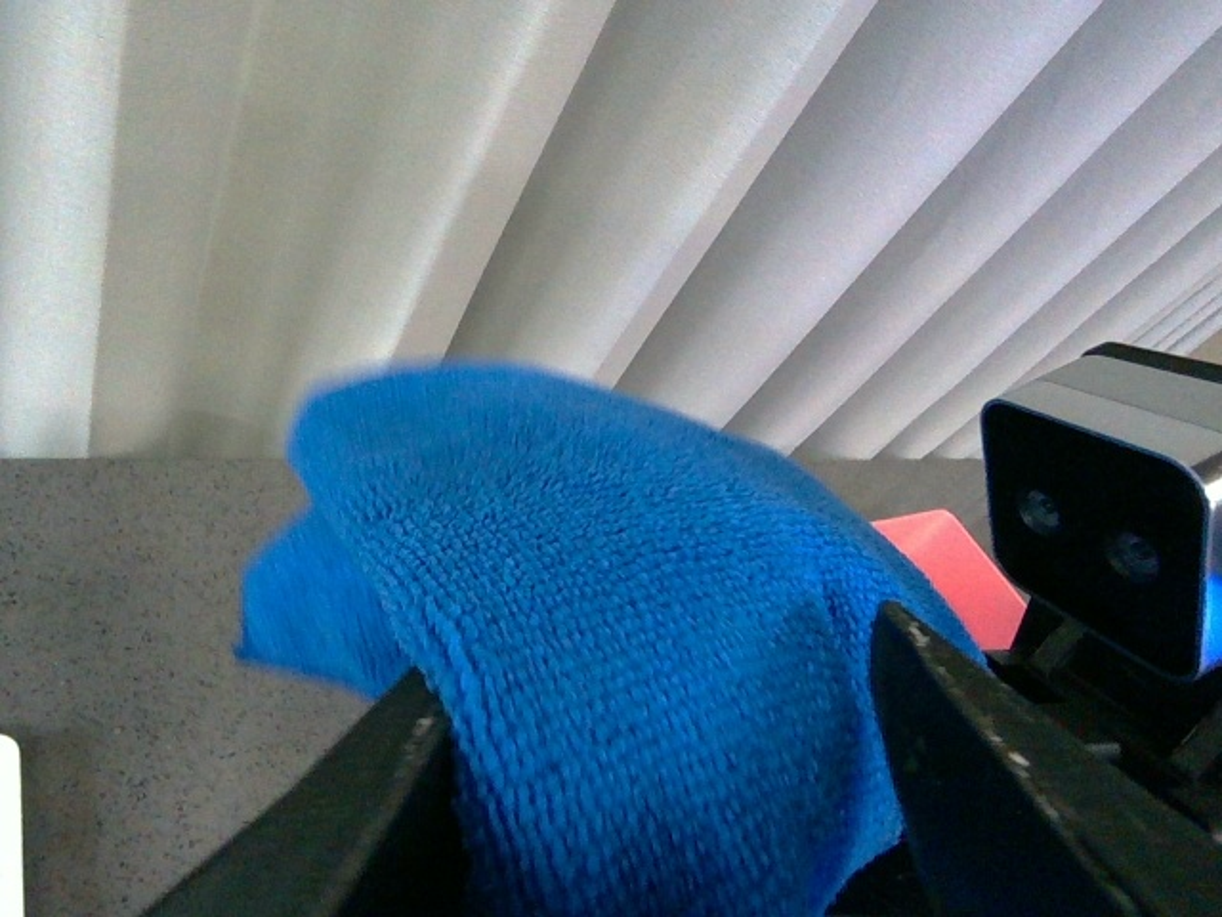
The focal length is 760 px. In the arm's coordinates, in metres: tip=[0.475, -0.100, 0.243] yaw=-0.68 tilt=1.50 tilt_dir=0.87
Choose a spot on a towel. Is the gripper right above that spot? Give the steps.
Towel: pixel (629, 591)
Going straight down, the gripper lands at: (676, 631)
Gap right in the image ≈ -0.010 m
Gap up in the image ≈ -0.005 m (measured parallel to the ground, though from here the point appears above the landing spot)
Image right, in the arm's axes = (cos(yaw), sin(yaw)) = (cos(-0.68), sin(-0.68)) = (0.778, -0.629)
Image up, in the arm's axes = (-sin(yaw), cos(yaw)) = (0.629, 0.778)
Move = gap right · image right + gap up · image up = -0.010 · (0.778, -0.629) + (-0.005) · (0.629, 0.778) = (-0.011, 0.002) m
Target = tip + move = (0.475, -0.100) + (-0.011, 0.002) = (0.464, -0.098) m
Distance to move = √((-0.011)² + 0.002²) = 0.011 m
Lined up (within 0.02 m)? 0.011 < 0.02, so yes
